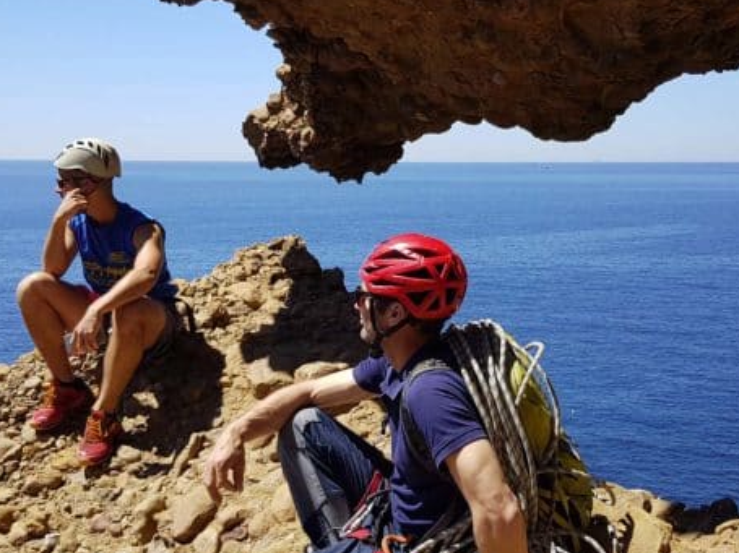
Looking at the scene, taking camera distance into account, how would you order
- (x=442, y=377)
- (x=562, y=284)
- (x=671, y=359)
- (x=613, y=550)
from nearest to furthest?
(x=442, y=377), (x=613, y=550), (x=671, y=359), (x=562, y=284)

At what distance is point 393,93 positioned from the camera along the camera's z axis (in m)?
9.57

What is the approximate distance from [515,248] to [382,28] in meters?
70.3

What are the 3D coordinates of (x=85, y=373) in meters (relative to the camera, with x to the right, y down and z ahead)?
(-2.79, 0.96, 8.26)

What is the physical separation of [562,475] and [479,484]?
32.3 inches

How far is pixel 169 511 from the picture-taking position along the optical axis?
20.5ft

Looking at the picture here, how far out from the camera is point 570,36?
7.16 m

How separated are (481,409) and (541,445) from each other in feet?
1.36

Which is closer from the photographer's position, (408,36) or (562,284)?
(408,36)

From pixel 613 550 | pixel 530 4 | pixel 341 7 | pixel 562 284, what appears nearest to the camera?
pixel 613 550

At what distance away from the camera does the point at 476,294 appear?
175 ft

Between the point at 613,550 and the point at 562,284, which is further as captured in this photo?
the point at 562,284

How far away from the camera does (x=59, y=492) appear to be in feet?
22.6

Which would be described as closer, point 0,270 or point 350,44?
point 350,44

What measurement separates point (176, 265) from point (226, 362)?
57.6m

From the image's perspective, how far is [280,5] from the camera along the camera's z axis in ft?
27.9

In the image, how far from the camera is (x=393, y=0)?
7626 millimetres

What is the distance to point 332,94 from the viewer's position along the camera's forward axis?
9.90 meters

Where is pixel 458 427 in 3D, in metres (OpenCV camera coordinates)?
(0.32, 0.55, 3.14)

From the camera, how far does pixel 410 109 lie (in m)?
9.52

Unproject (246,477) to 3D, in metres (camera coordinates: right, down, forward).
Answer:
(-0.91, 1.49, 6.27)

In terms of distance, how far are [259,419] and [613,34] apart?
4.64 m

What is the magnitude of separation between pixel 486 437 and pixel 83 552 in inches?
166
